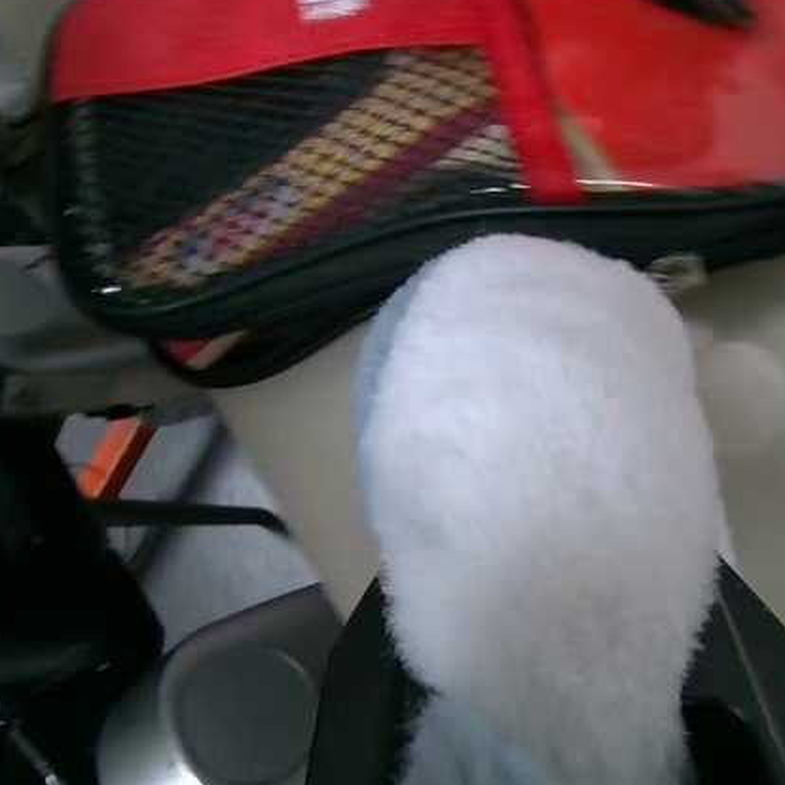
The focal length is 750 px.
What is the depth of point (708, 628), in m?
0.07
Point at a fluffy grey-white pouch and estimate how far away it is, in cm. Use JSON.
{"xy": [537, 507], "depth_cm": 5.9}
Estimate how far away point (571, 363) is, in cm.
6.2
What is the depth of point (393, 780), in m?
0.06
